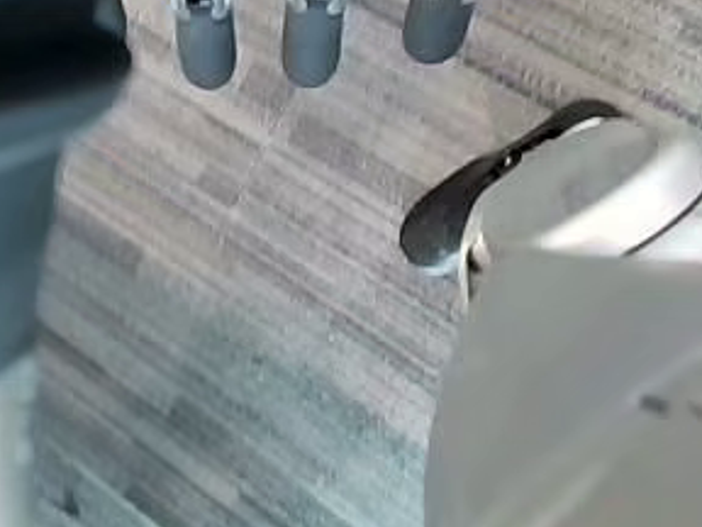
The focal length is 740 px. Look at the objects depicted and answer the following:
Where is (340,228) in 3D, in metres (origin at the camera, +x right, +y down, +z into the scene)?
(-0.009, -0.028, 0.593)

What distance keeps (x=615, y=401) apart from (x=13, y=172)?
16.1 cm

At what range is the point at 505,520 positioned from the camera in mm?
184

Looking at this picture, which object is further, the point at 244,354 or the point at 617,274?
the point at 244,354

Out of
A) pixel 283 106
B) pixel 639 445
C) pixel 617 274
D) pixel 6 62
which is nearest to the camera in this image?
pixel 6 62

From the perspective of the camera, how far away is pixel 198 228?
60.6cm

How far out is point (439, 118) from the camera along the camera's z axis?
566 millimetres

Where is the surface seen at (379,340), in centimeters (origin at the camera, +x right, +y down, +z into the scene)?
(2.0, 5.9, 60.4)

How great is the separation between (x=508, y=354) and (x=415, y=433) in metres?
0.392

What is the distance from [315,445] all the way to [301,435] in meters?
0.014

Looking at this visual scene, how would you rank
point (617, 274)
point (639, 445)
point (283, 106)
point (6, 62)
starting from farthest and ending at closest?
point (283, 106)
point (617, 274)
point (639, 445)
point (6, 62)

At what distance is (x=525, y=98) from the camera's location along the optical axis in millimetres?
555

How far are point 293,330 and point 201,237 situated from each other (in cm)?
10.7

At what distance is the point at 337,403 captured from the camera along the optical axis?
0.618 metres

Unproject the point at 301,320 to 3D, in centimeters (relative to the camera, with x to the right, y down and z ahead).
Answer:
(-4.2, 4.6, 60.9)

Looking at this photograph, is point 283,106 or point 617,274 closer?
point 617,274

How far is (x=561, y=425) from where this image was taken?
0.644ft

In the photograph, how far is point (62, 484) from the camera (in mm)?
663

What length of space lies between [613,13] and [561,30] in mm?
33

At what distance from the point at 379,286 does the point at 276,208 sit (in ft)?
0.331

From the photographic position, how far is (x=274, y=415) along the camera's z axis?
24.61 inches

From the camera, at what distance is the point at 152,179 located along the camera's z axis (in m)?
0.603

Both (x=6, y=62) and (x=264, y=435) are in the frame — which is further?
(x=264, y=435)
